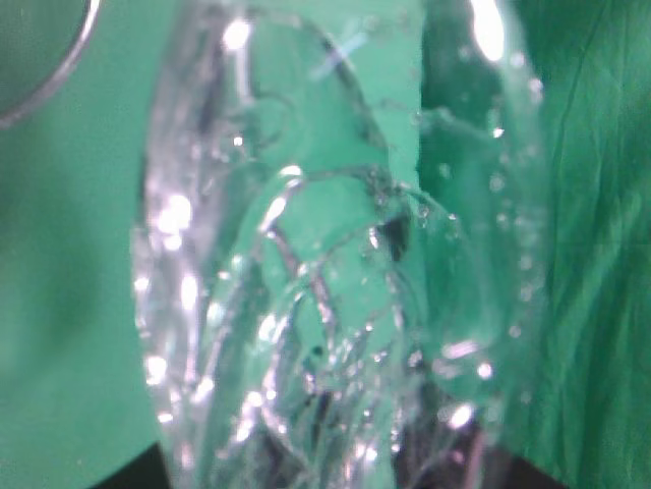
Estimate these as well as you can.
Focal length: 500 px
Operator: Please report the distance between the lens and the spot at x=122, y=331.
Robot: 0.174 meters.
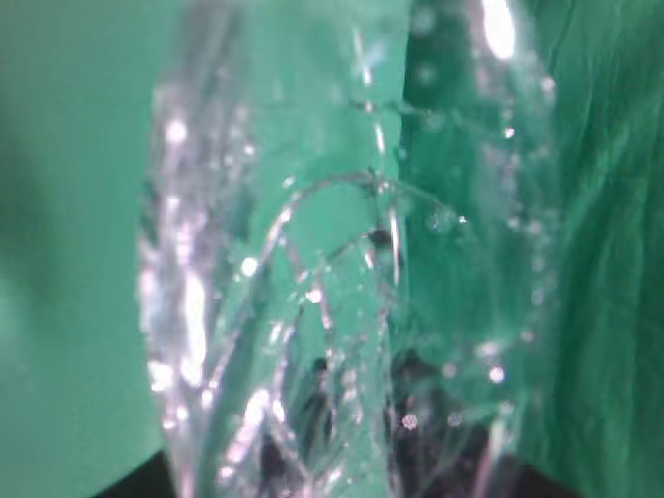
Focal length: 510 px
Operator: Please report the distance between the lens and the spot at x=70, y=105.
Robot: 0.157 meters.
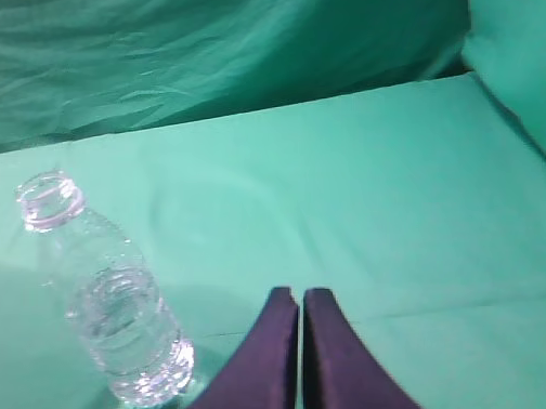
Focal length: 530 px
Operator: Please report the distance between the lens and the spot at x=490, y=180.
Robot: 0.460 meters.
